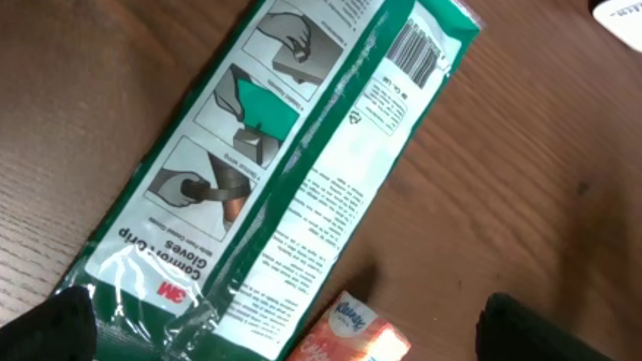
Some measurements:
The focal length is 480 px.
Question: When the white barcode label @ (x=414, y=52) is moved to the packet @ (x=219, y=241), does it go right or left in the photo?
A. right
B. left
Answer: B. left

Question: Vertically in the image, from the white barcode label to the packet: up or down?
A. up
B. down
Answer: B. down

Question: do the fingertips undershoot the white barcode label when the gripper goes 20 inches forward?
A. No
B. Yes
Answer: A. No

